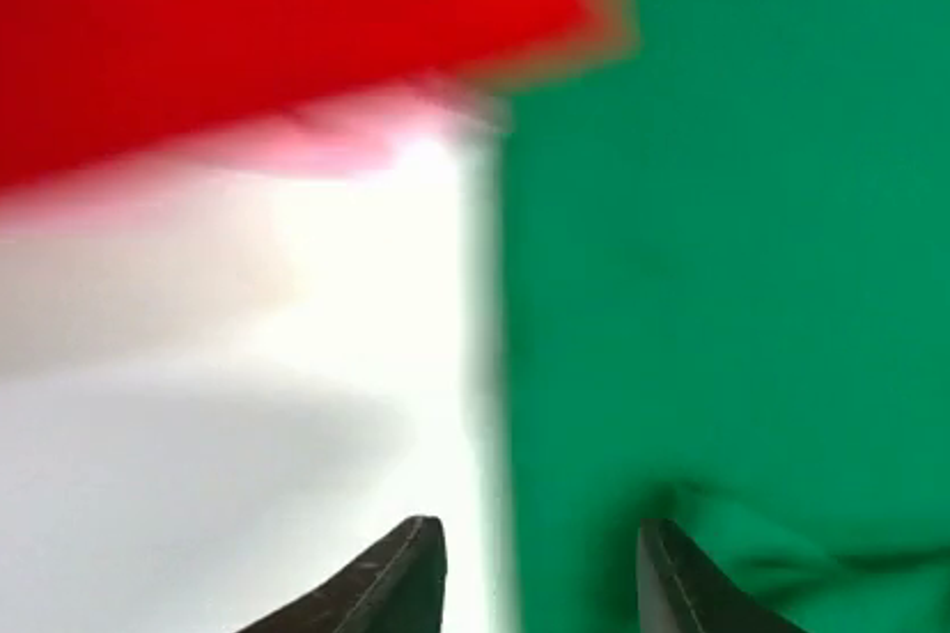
Suppose the red cloth at (33, 26) gets bumped leftward in the photo. Does that move it toward the centre? Answer: No.
To protect a centred gripper from the red cloth at (33, 26), on which side should a bumper pad go, left or right? Answer: Left.
